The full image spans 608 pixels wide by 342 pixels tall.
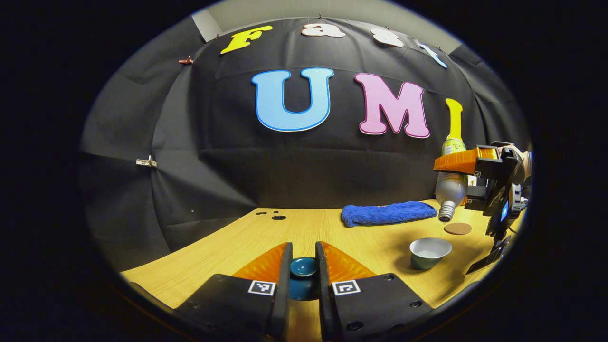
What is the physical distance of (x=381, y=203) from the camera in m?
0.610

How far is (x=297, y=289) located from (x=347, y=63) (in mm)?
798

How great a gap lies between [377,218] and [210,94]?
34.90 inches

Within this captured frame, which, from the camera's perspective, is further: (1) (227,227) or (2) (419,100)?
(2) (419,100)

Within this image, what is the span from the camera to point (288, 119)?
21.45 inches

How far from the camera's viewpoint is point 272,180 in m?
0.620

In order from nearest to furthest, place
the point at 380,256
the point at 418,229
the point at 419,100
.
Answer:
the point at 380,256, the point at 418,229, the point at 419,100

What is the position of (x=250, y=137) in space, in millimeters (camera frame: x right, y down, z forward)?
(-216, -176, 569)

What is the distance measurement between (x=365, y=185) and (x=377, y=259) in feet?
1.348

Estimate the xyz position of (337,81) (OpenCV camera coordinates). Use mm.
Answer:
(140, -441, 506)

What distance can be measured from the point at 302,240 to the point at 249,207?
0.402m

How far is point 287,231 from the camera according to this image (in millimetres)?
406

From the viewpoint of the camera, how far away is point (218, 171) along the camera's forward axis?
61.0 cm

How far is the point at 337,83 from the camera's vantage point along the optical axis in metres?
0.508

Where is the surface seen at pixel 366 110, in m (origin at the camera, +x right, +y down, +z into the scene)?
(0.255, -0.296, 0.525)

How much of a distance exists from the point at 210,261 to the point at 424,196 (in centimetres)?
87.3

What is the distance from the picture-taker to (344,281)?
0.203 ft

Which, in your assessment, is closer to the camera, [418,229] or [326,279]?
[326,279]

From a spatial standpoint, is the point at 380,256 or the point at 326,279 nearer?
the point at 326,279

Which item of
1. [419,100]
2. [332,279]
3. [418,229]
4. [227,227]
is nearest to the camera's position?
[332,279]

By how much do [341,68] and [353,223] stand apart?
2.298 ft

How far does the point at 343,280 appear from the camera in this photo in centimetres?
6.7

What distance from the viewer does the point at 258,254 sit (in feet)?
0.851
